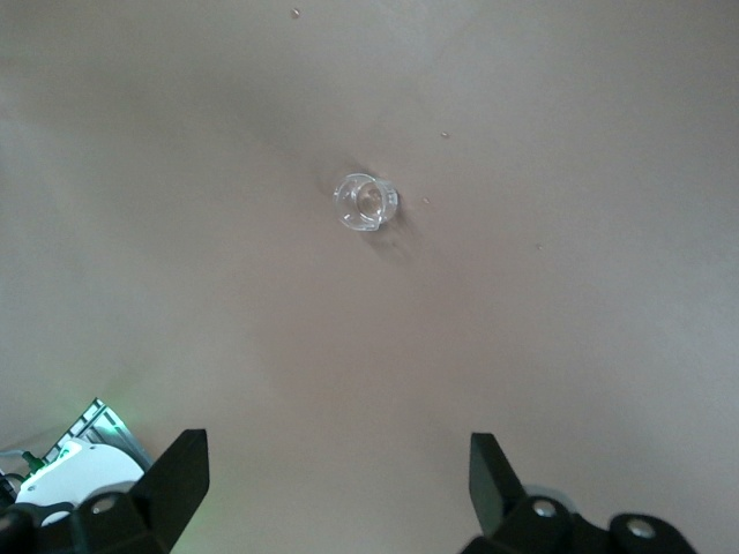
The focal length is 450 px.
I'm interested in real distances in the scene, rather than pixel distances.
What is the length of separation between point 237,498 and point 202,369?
0.571 feet

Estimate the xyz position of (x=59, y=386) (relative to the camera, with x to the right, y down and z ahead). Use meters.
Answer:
(-0.440, 0.151, 0.622)

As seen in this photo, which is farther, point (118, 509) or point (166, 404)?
point (166, 404)

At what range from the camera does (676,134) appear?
0.360 meters

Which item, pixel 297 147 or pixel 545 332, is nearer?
pixel 545 332

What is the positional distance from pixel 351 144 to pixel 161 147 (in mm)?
228

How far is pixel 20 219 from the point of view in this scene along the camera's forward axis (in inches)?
23.03

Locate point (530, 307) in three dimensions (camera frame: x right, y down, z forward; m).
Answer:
(0.148, 0.027, 0.419)

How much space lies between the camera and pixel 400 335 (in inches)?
18.17

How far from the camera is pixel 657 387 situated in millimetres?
400

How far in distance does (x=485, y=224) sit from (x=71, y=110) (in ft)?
1.646

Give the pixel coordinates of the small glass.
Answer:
(366, 203)

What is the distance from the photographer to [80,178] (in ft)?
1.783

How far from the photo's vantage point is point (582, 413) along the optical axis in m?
0.423

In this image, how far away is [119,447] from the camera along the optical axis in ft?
2.003

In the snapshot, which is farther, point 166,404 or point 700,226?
point 166,404

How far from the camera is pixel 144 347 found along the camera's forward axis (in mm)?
564

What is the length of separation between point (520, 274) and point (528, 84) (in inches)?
6.56
